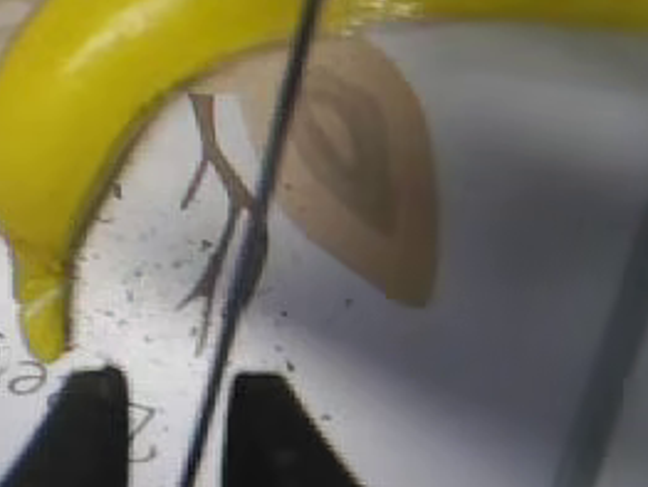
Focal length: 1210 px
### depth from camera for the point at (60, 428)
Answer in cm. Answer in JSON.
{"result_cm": 10}

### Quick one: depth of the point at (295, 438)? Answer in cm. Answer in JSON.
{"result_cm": 10}

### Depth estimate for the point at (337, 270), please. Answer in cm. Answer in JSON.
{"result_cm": 27}

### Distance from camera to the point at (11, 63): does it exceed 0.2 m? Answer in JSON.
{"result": true}

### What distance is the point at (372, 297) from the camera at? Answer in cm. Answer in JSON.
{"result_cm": 27}

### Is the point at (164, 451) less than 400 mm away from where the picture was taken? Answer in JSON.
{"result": true}

